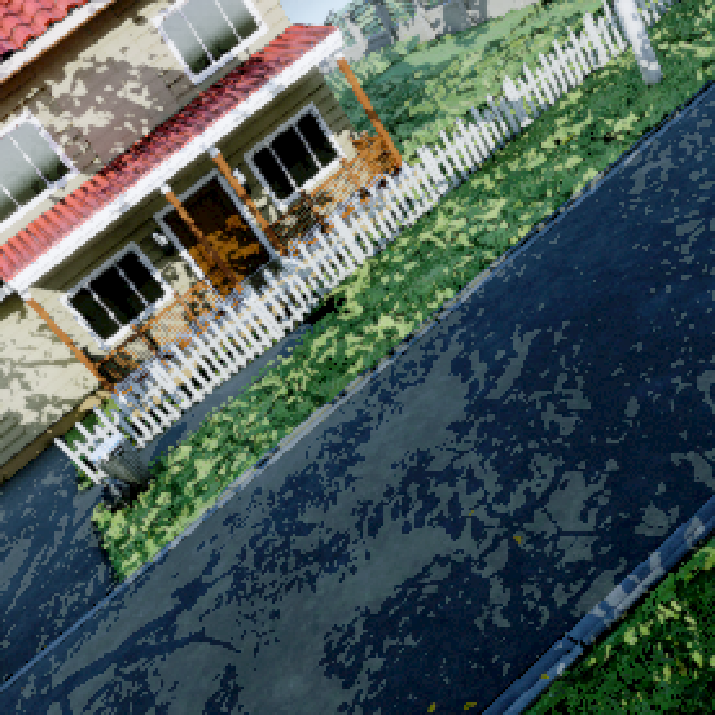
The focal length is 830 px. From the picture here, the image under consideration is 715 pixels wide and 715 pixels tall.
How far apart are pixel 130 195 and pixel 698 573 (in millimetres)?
13189

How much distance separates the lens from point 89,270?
59.8 ft

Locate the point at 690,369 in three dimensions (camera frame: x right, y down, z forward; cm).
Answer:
(333, 16, 824)

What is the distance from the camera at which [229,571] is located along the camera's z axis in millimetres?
10204

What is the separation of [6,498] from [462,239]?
36.3ft

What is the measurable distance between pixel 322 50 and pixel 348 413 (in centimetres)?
855

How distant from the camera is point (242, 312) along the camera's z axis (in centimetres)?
1605

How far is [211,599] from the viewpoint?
988cm

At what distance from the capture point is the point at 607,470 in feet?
25.1

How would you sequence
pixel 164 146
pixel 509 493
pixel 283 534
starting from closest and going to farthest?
pixel 509 493
pixel 283 534
pixel 164 146

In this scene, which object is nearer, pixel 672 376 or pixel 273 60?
pixel 672 376

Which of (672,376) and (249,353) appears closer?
(672,376)

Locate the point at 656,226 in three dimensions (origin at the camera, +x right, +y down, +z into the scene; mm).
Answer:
(3974, -1639, 11253)

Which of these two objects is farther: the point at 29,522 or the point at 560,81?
the point at 560,81

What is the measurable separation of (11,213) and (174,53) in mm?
4645

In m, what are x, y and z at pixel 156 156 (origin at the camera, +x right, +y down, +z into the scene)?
(-3.80, -3.67, 16.93)

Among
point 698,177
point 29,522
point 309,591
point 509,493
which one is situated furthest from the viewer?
point 29,522

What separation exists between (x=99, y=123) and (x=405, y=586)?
13.4 meters

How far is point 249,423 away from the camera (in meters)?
13.7

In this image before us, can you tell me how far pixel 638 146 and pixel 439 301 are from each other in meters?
4.19

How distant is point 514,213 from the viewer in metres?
14.3

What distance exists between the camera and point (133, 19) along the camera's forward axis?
1796 centimetres

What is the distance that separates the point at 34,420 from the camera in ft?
62.4
